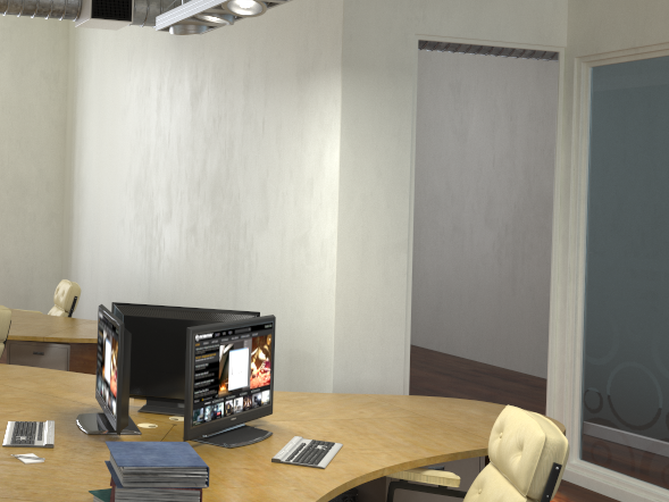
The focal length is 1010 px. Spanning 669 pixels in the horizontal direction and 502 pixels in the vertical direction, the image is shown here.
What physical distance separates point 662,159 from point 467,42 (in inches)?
56.1

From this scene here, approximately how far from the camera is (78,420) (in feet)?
16.0

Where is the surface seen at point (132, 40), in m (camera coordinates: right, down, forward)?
(-2.10, -2.23, 10.43)

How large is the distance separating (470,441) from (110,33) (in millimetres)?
7451

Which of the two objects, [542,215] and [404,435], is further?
[542,215]

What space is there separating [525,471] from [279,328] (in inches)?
134

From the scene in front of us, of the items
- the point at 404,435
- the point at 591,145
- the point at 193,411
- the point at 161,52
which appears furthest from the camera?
the point at 161,52

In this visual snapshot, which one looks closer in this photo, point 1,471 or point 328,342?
point 1,471

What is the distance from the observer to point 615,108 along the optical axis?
737 centimetres

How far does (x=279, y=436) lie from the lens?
4.97m

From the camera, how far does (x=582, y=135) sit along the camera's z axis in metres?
7.58

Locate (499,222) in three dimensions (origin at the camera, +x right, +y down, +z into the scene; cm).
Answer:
(190, -36, 1285)

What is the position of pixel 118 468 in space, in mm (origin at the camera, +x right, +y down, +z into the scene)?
(-733, 753, 3443)

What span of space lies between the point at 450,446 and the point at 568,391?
2.82m

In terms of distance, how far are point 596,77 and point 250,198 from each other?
101 inches

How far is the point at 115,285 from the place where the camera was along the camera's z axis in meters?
10.8

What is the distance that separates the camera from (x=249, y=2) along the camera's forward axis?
17.0 ft

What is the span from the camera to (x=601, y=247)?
749 cm

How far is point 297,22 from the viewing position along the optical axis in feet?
23.9

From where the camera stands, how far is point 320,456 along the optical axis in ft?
15.1

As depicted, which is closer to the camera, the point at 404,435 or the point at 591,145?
the point at 404,435

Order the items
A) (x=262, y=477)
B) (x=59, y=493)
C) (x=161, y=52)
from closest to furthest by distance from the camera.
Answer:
(x=59, y=493) → (x=262, y=477) → (x=161, y=52)

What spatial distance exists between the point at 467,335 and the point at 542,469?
915cm
